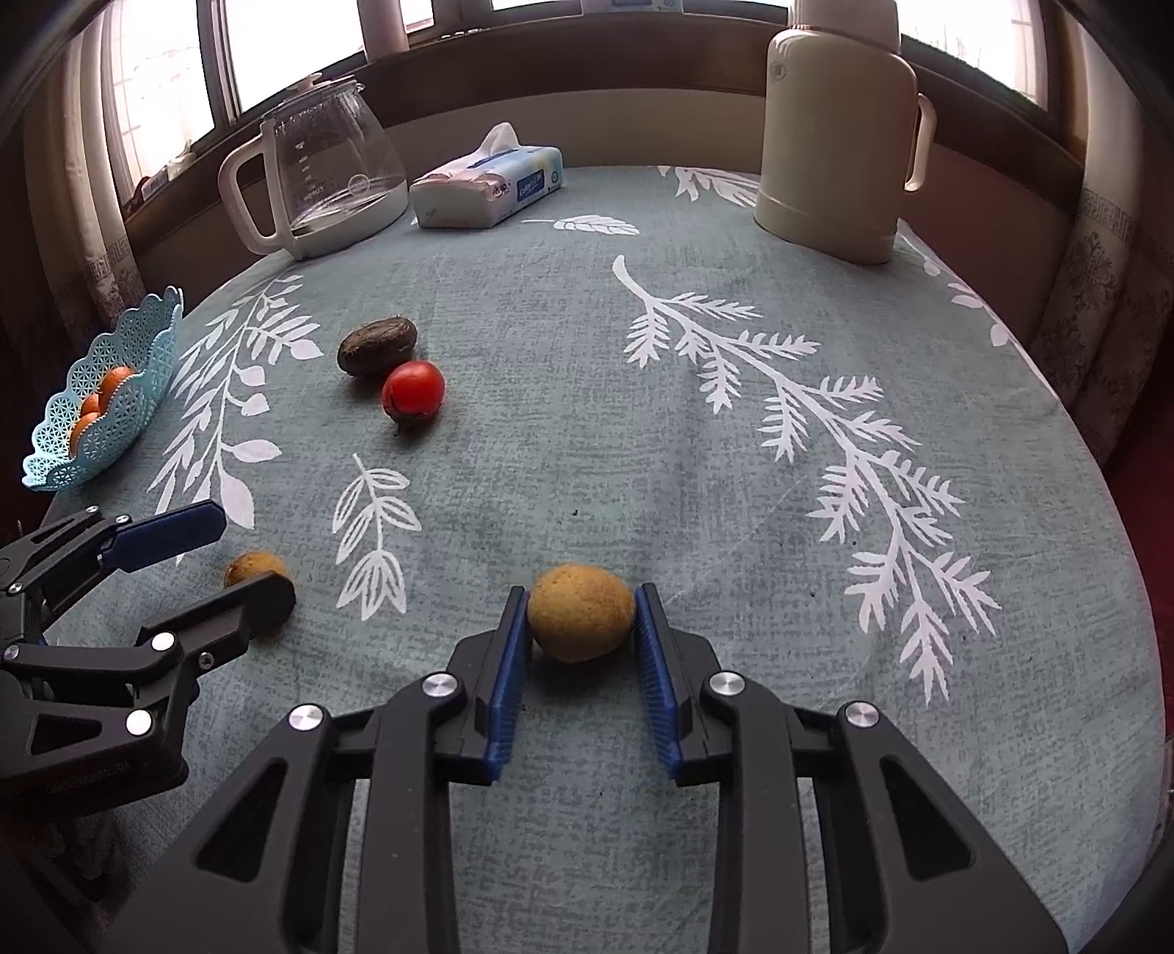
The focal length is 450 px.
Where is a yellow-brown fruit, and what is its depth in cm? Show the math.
Position in the image: (580, 610)
Opposite edges: (527, 613), (634, 613)
Size in pixels = 634 - 527 = 107 px
True size ≈ 2.6 cm
Depth = focal length * true size / size in pixels = 450 * 2.6 / 107 = 10.9 cm
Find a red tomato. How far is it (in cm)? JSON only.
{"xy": [413, 389], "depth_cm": 17.0}
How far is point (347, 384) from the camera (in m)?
0.21
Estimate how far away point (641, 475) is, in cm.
15.4
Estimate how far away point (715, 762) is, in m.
0.06
